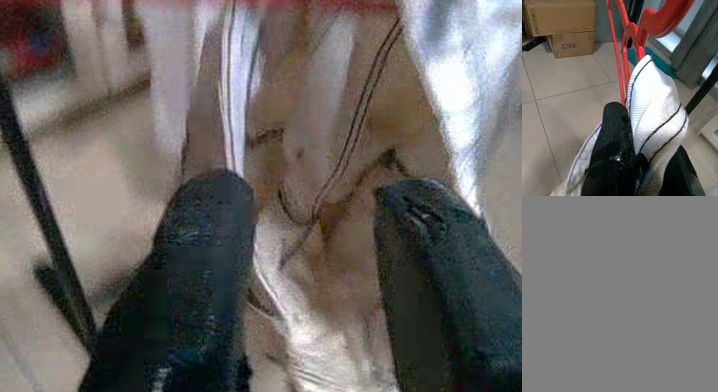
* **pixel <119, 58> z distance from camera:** 1.243 m
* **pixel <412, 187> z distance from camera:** 0.085 m
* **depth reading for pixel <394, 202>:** 0.083 m
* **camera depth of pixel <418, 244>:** 0.076 m
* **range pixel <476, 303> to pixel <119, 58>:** 1.260 m
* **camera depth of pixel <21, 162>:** 0.618 m
